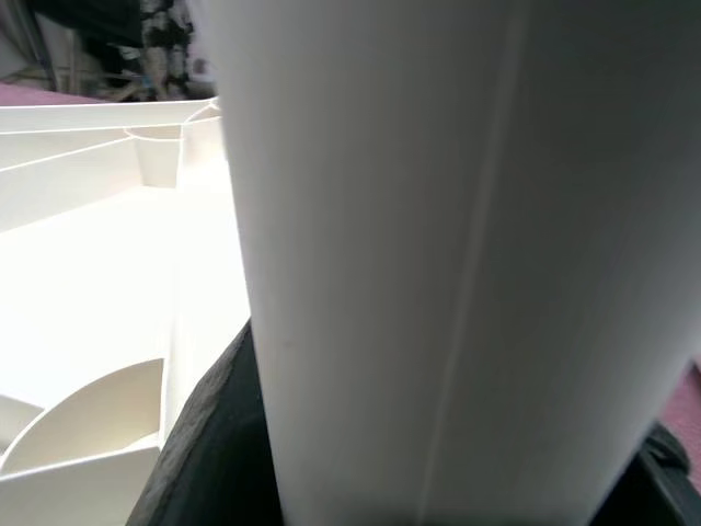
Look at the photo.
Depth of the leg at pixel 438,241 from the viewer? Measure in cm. Estimated at 5.0 cm.
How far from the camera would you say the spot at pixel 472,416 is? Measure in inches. About 2.4 in from the camera.
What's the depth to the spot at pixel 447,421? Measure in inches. Approximately 2.4 in.
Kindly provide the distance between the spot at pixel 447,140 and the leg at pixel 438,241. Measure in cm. Approximately 1.1 cm.
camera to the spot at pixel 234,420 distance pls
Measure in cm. The spot at pixel 234,420 sits about 6.1 cm away.
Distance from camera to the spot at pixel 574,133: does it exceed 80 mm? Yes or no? No
